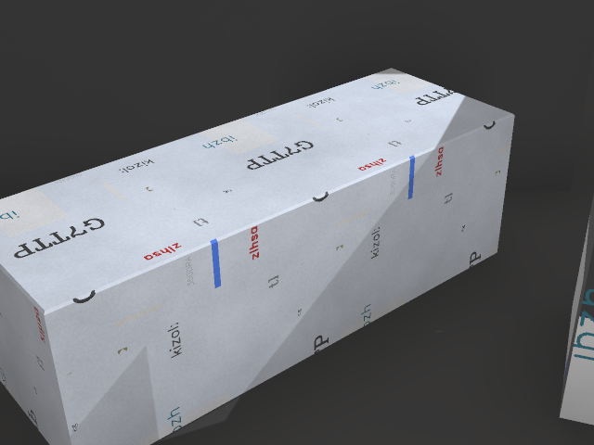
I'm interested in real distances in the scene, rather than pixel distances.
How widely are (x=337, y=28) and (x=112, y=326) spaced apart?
0.20 m

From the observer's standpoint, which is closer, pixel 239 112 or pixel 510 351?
pixel 510 351

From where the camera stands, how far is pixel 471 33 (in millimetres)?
386

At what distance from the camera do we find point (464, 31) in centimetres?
38.6

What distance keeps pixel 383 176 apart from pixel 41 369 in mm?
135

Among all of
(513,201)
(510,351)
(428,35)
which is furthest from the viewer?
(513,201)

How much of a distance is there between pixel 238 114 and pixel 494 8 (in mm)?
129

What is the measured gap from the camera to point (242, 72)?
1.305ft

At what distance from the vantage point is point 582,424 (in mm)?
286

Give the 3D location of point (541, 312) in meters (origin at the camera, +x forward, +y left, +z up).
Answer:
(0.342, -0.100, -0.037)

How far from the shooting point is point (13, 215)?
11.01 inches

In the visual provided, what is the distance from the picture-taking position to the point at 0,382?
311 mm

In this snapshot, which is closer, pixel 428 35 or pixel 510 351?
pixel 510 351

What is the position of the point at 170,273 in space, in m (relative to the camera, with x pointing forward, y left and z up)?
(0.258, 0.039, -0.016)

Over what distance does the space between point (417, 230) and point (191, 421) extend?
0.12m

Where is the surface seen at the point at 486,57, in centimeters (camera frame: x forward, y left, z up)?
(39.2, -8.9, 7.7)

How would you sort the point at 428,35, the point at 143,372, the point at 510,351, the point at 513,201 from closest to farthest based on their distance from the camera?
1. the point at 143,372
2. the point at 510,351
3. the point at 428,35
4. the point at 513,201

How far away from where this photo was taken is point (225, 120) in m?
0.41

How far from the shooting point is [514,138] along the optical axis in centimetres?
41.4

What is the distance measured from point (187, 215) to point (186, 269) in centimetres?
2.4

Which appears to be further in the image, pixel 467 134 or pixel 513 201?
pixel 513 201

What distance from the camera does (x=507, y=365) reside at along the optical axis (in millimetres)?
315

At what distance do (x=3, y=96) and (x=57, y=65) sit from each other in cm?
3.3
